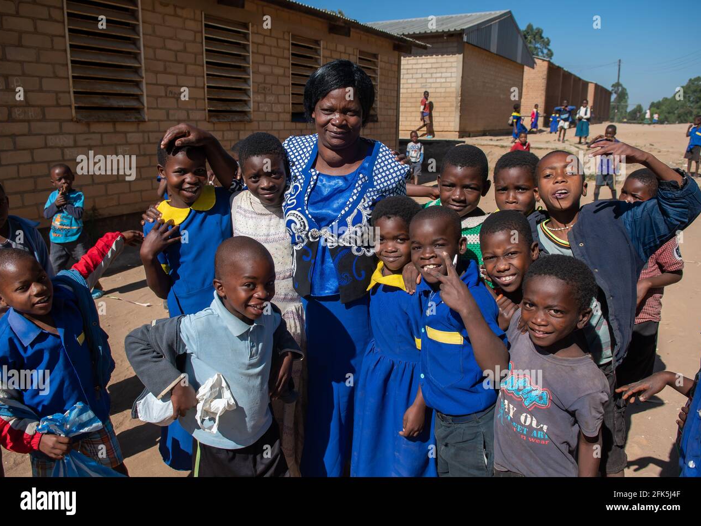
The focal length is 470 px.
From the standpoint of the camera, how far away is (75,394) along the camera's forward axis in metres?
2.15

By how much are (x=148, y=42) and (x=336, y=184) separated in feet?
22.4

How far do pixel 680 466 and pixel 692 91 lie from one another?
2847 inches

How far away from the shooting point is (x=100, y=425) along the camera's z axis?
6.94 feet

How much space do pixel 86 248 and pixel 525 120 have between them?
87.8 feet

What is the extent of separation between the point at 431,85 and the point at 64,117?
14898 mm

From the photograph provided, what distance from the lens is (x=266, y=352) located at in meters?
2.03

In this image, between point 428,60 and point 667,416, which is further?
point 428,60

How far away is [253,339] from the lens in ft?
6.44

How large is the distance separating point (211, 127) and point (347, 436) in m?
7.70

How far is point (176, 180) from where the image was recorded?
227cm

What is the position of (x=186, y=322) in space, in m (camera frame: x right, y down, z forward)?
(-0.66, 0.24, 1.89)

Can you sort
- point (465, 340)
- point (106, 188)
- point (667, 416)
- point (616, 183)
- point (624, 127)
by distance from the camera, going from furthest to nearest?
1. point (624, 127)
2. point (616, 183)
3. point (106, 188)
4. point (667, 416)
5. point (465, 340)

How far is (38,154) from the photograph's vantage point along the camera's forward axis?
20.9 feet

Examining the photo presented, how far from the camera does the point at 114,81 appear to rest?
23.6 ft

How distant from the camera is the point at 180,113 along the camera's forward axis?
817 cm

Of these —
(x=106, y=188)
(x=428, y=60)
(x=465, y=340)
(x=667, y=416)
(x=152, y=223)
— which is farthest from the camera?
(x=428, y=60)

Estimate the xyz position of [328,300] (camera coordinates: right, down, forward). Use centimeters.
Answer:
(-11, 18, 227)

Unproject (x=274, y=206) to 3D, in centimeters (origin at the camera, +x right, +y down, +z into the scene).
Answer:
(-39, -29, 240)

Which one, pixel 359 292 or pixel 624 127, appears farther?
pixel 624 127

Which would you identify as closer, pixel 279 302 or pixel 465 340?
pixel 465 340

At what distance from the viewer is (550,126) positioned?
2837 cm

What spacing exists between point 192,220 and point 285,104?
873 cm
